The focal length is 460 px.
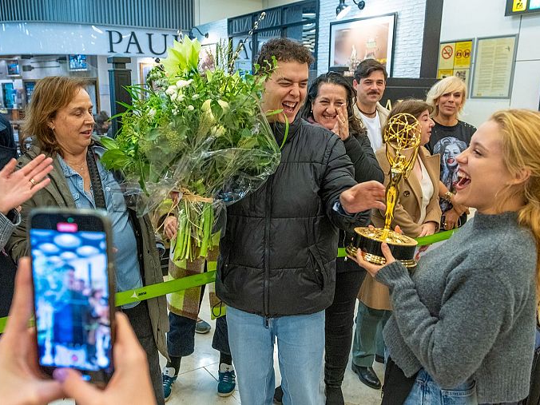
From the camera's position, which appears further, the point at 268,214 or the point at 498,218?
the point at 268,214

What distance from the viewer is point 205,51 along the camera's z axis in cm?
164

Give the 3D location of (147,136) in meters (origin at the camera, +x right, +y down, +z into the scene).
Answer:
(-0.39, -0.21, 1.45)

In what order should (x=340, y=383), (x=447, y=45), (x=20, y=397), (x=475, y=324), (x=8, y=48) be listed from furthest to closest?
(x=8, y=48), (x=447, y=45), (x=340, y=383), (x=475, y=324), (x=20, y=397)

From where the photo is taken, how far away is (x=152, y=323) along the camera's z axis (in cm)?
200

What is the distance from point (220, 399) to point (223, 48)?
6.71 feet

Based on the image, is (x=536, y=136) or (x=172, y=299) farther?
(x=172, y=299)

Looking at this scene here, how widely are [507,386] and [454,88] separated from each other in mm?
2402

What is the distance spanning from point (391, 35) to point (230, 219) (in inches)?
304

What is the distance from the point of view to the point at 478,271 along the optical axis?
4.10ft

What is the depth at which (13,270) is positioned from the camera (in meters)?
1.76

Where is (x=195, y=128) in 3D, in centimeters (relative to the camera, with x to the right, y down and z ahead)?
(-24, -24, 148)

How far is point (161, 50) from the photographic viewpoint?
11.5 meters

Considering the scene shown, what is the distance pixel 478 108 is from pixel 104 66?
8321mm

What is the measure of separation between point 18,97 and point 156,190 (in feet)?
30.9

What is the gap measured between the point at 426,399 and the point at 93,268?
1.21 meters

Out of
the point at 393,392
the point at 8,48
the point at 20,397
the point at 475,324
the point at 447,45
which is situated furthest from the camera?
the point at 8,48

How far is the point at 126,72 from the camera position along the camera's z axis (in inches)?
133

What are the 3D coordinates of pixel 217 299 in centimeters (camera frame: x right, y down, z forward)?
(-29, 54, 250)

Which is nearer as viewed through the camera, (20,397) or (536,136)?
(20,397)

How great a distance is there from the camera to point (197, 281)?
6.55 feet

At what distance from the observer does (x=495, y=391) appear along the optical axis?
1351 mm

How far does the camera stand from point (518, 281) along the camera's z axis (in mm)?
1238
